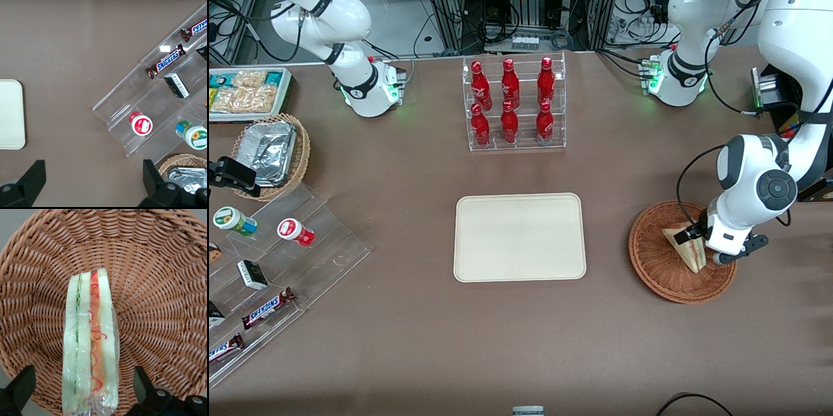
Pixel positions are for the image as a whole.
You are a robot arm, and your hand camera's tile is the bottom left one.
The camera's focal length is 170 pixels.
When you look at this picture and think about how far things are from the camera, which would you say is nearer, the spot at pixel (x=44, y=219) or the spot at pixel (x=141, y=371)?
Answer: Looks like the spot at pixel (x=141, y=371).
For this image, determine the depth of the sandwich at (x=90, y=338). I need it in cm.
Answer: Somewhere near 15.8 cm.
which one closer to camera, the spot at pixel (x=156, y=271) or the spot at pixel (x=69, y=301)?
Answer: I'd say the spot at pixel (x=69, y=301).
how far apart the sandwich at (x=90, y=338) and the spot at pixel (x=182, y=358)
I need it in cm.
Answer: ~15.1 cm
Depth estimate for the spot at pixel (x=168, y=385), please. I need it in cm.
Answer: The depth is 23.5 cm.
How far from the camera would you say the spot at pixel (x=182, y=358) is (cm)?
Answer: I'd estimate 23.6 cm.
